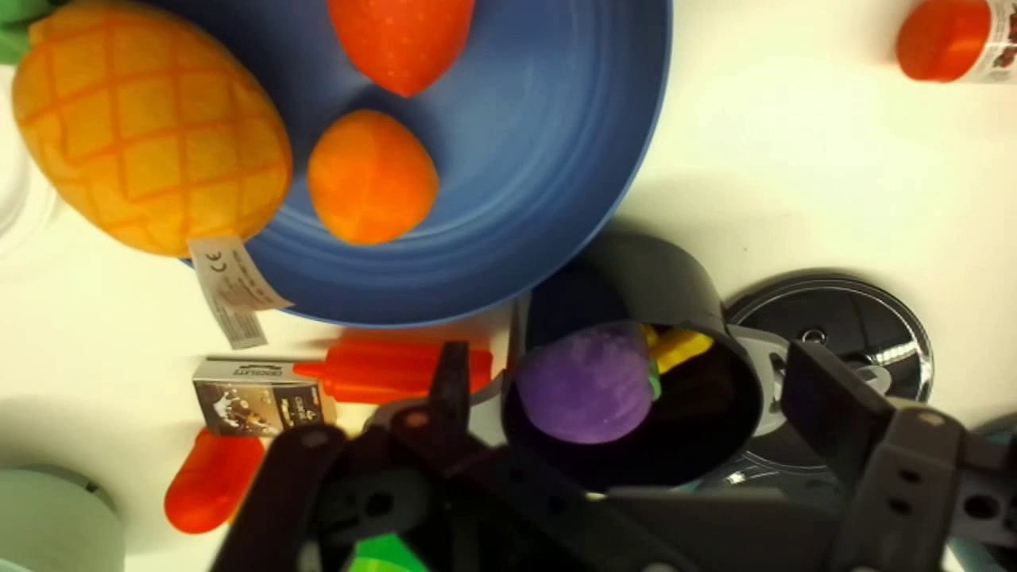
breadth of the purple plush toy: 62 mm
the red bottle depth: 327 mm
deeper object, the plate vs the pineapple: the plate
